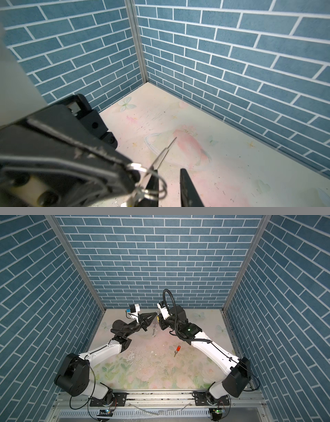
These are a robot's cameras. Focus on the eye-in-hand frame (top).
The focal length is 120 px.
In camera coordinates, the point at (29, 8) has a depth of 0.362 m.
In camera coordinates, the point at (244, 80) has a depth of 0.414 m.
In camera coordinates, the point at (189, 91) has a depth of 0.624 m.
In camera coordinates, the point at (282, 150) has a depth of 0.458 m.
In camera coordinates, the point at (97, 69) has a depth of 0.578 m.
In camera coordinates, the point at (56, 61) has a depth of 0.455 m.
